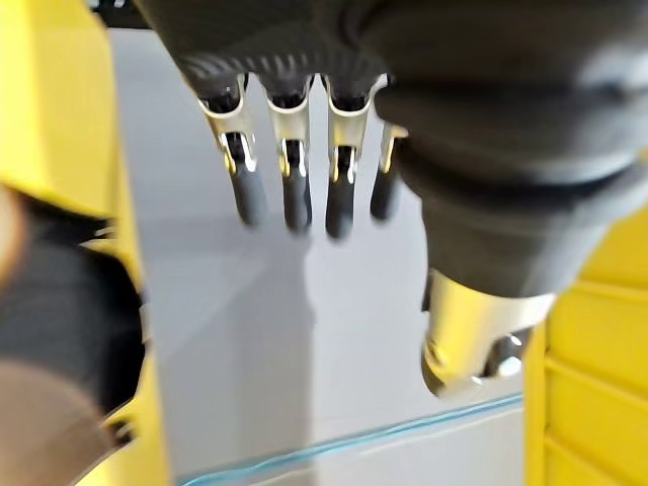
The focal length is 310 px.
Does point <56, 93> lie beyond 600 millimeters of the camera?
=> nope
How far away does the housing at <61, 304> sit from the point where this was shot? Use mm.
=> 190 millimeters
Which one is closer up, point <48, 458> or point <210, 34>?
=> point <210, 34>
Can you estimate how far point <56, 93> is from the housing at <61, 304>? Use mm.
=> 158 millimeters
